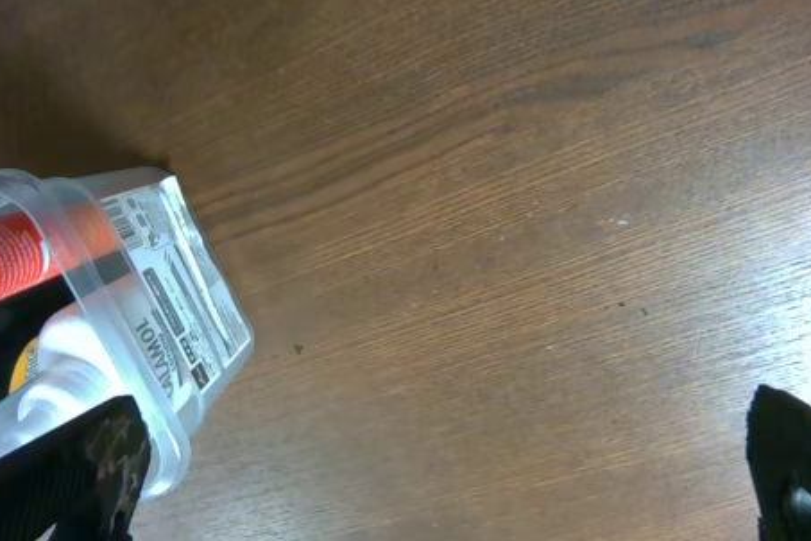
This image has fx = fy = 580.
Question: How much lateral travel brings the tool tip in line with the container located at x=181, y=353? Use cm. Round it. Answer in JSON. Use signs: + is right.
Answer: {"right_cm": -10}

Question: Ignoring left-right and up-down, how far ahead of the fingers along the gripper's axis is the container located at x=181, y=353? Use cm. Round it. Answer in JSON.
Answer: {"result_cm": 12}

